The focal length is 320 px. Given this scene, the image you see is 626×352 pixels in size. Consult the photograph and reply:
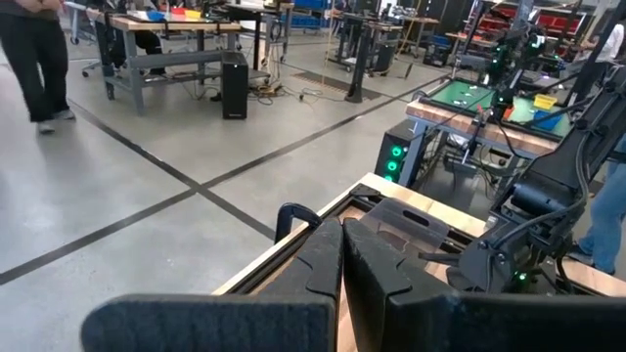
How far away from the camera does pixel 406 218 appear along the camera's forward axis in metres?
0.676

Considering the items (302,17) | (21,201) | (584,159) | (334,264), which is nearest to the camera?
(334,264)

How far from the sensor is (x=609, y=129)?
381 mm

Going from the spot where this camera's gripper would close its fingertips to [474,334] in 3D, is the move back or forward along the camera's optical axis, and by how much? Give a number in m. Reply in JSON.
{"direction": "back", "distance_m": 0.074}

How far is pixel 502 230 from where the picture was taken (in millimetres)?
392

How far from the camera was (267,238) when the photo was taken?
186.9 centimetres

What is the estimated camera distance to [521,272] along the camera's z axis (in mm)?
414

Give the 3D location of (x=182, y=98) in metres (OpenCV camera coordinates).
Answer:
(-1.525, -0.925, 3.632)

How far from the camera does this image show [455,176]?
2.554 meters

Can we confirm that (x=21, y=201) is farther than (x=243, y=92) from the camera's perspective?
No

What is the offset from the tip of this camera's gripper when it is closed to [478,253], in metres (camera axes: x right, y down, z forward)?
(0.193, 0.074, 0.280)

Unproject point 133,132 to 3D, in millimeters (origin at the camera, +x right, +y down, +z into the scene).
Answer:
(-1611, -409, 2794)

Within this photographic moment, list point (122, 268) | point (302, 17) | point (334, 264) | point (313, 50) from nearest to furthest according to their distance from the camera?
1. point (334, 264)
2. point (122, 268)
3. point (302, 17)
4. point (313, 50)

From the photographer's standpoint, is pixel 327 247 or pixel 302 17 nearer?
pixel 327 247

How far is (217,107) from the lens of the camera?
141.32 inches

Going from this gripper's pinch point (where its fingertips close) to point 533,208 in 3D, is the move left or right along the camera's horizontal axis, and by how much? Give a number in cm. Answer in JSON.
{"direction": "right", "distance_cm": 26.1}

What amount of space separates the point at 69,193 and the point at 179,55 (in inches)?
71.39

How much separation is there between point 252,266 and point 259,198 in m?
1.684

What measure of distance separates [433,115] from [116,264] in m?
1.759

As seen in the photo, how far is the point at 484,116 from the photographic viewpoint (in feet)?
5.030

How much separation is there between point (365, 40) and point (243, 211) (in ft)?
10.835

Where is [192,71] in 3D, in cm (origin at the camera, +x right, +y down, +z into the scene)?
(-143.0, -124.4, 367.3)

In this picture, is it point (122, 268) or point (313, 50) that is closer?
point (122, 268)

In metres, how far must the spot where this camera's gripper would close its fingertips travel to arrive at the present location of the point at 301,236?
0.529

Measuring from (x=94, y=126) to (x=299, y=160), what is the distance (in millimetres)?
1862

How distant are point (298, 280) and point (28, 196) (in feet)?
8.315

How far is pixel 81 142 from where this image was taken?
253.8 centimetres
